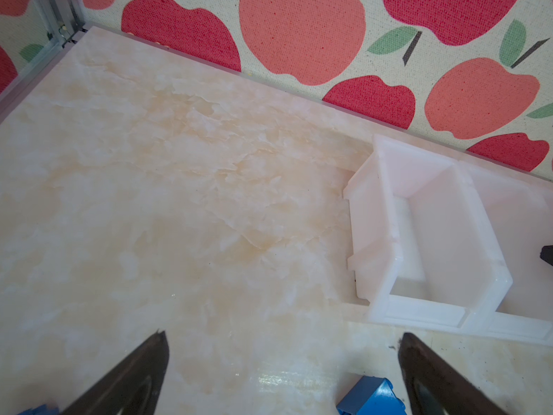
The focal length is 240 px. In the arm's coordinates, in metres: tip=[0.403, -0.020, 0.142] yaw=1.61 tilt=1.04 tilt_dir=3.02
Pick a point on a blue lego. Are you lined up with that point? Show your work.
Blue lego: pixel (371, 405)
Going straight down, the gripper lands at: (239, 355)
Error right in the picture ≈ 0.103 m
Error up in the picture ≈ -0.032 m
Picture right, in the arm's axes = (cos(yaw), sin(yaw)) = (cos(1.61), sin(1.61)) = (-0.039, 0.999)
Picture up, in the arm's axes = (-sin(yaw), cos(yaw)) = (-0.999, -0.039)
Move = error right × picture right + error up × picture up = 0.103 × (-0.039, 0.999) + (-0.032) × (-0.999, -0.039) = (0.028, 0.104) m
Target = tip + move = (0.403, -0.020) + (0.028, 0.104) = (0.431, 0.084) m
Length of the move = √(0.028² + 0.104²) = 0.108 m
Lined up (within 0.02 m)? 0.108 ≥ 0.02, so no
